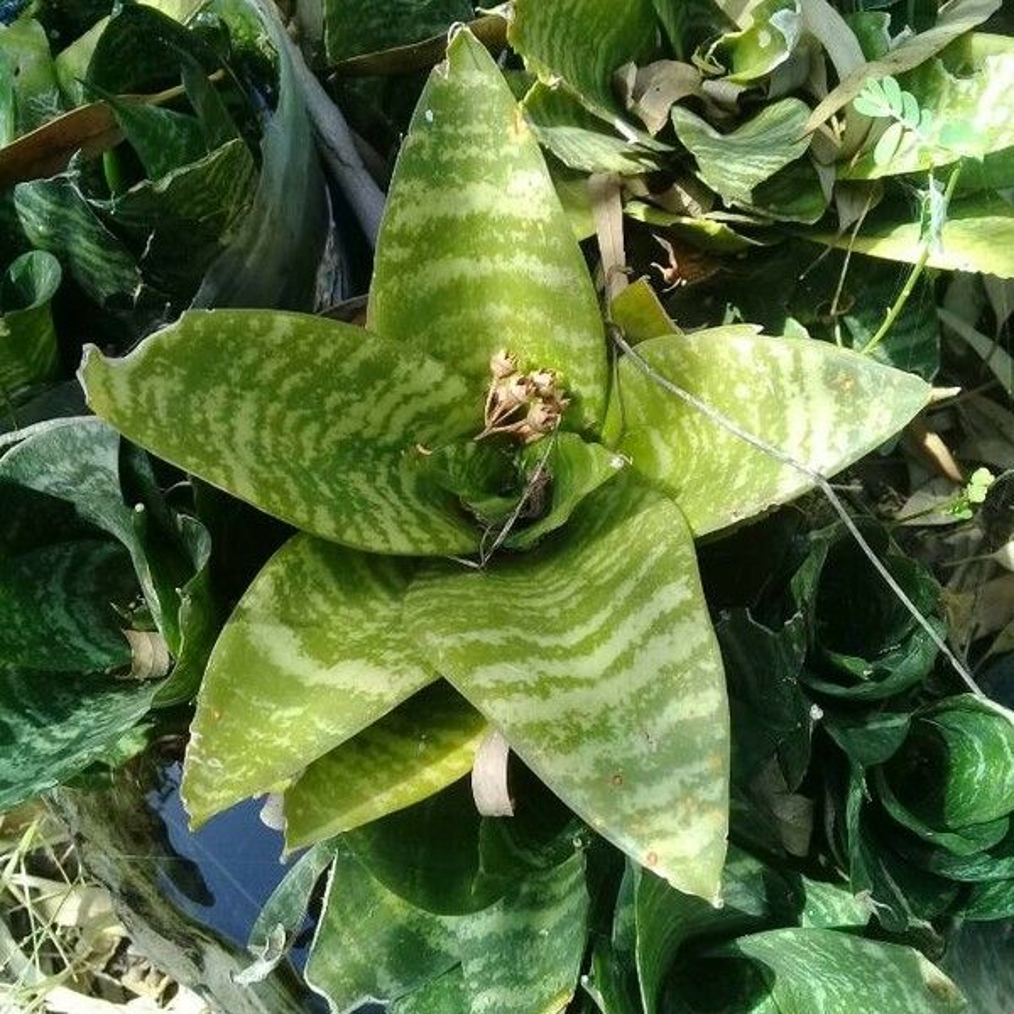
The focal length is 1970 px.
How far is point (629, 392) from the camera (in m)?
0.616
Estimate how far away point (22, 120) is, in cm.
67.8
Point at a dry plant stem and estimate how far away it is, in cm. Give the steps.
Pixel: (806, 474)
Edge pixels: (610, 325), (982, 693)
Size in pixels = √((982 − 610)² + (693 − 325)²) = 523 px
True size ≈ 15.5 cm
Depth = focal length × true size / size in pixels = 1970 × 15.5 / 523 = 58.4 cm
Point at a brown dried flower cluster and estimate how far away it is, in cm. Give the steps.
Pixel: (521, 401)
Edge pixels: (490, 359), (548, 431)
Size in pixels = √((548 − 490)² + (431 − 359)²) = 92 px
True size ≈ 2.9 cm
Depth = focal length × true size / size in pixels = 1970 × 2.9 / 92 = 62.1 cm
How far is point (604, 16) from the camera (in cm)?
65.5
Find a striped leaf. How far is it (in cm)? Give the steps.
Pixel: (599, 676)
Edge pixels: (531, 555), (717, 893)
Size in pixels = √((717 − 531)² + (893 − 555)²) = 386 px
True size ≈ 10.8 cm
Depth = focal length × true size / size in pixels = 1970 × 10.8 / 386 = 55.1 cm
